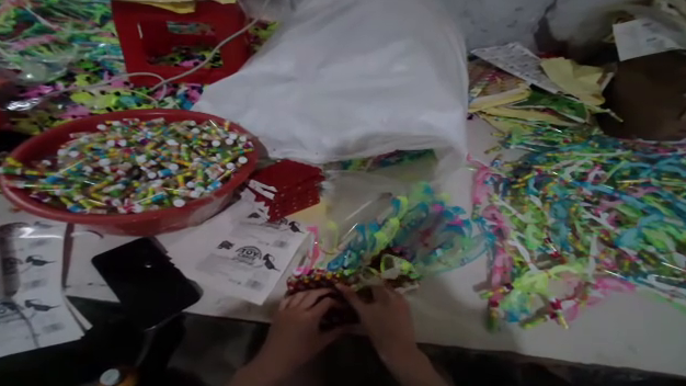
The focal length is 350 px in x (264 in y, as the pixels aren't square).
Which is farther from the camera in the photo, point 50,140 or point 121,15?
point 121,15

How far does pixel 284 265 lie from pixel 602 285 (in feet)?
1.76

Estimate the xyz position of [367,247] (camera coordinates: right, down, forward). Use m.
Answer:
(0.029, 0.085, 0.416)

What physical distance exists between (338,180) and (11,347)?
575mm

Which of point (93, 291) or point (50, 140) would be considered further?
point (50, 140)

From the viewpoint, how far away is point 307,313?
0.43 m

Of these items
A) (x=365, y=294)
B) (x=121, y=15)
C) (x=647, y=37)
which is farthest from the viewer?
(x=647, y=37)

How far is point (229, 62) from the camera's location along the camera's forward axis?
805mm

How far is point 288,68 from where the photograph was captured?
647 mm

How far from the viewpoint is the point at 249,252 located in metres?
0.53

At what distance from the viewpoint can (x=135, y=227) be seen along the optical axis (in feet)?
1.68

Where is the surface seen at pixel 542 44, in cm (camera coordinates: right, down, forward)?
(69.0, -68.4, 116.6)

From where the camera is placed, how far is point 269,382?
0.37 meters

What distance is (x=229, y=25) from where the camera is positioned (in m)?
0.75

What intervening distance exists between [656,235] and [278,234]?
0.71 metres

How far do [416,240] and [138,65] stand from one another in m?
0.80

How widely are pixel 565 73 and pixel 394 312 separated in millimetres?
1120

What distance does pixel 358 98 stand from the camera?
0.67 metres

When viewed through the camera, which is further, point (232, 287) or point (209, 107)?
point (209, 107)

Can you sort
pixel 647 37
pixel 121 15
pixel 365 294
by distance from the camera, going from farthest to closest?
pixel 647 37, pixel 121 15, pixel 365 294

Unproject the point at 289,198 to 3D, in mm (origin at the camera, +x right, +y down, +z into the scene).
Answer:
(-86, 12, 560)

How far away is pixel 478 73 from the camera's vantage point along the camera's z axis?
3.536 ft

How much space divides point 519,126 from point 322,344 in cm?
94.9
